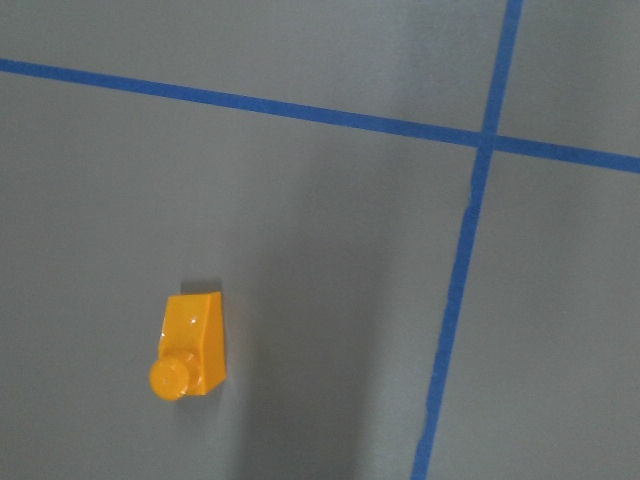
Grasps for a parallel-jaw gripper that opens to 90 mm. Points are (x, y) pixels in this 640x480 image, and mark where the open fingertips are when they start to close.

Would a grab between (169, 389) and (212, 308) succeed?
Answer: No

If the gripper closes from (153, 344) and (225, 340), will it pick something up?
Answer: Yes

